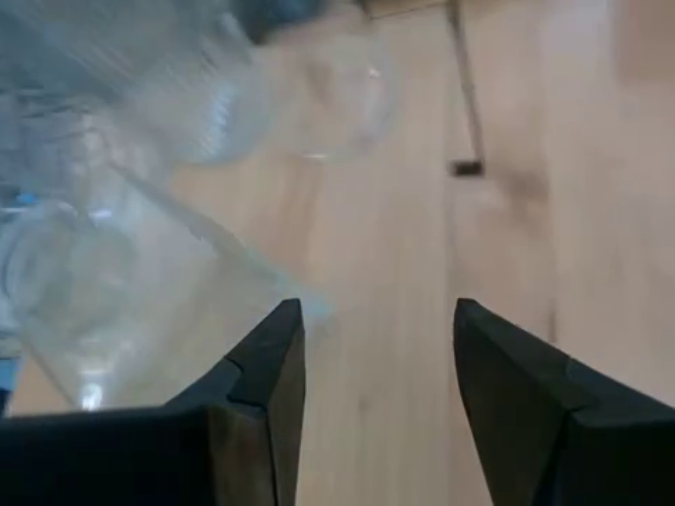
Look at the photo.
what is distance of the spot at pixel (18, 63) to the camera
14.1 centimetres.

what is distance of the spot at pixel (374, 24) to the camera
It's roughly 19.8 centimetres from the lens.

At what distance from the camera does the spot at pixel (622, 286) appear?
26.5 centimetres or so.

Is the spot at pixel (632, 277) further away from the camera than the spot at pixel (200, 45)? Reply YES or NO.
YES

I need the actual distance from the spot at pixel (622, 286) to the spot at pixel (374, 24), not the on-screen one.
Just about 20.2 centimetres.

